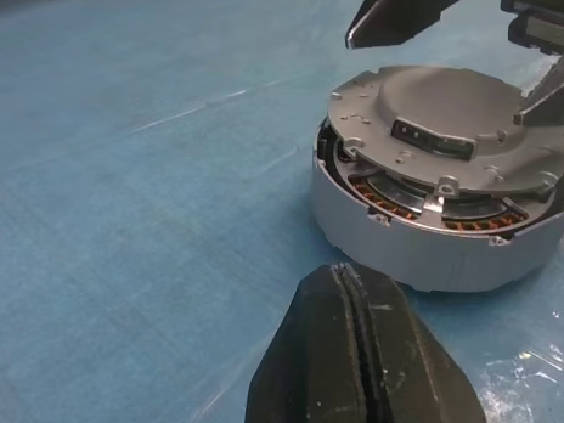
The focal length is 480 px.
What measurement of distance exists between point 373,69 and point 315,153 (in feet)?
0.556

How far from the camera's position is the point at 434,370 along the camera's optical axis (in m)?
0.065

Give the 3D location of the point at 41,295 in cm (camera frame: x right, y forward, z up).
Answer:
(-8.2, 16.1, -2.9)

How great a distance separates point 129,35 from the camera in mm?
364

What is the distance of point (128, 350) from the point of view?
0.144 metres

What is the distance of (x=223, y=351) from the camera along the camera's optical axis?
0.472ft

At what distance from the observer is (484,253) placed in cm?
14.2

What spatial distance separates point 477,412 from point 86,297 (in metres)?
0.136

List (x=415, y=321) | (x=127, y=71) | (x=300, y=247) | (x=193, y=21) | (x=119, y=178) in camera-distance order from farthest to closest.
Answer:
(x=193, y=21) → (x=127, y=71) → (x=119, y=178) → (x=300, y=247) → (x=415, y=321)

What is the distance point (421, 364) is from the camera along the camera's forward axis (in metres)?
0.066

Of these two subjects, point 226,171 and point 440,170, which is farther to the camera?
point 226,171

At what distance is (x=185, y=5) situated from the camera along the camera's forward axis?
1.387 ft

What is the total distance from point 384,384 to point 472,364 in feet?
0.309

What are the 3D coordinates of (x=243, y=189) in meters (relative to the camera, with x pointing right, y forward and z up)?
(-0.017, 0.209, 0.010)

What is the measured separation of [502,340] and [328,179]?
7.5cm

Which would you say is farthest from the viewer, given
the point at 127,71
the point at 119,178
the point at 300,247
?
the point at 127,71

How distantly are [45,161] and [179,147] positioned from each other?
6.3 cm

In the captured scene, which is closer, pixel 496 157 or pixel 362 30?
pixel 496 157

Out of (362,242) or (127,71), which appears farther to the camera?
(127,71)

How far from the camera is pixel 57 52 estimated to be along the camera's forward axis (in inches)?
13.28

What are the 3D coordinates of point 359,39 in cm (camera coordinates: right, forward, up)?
(2.9, 18.2, 6.4)

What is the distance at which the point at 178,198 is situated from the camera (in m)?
0.204

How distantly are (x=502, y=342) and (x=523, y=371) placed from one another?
11 mm
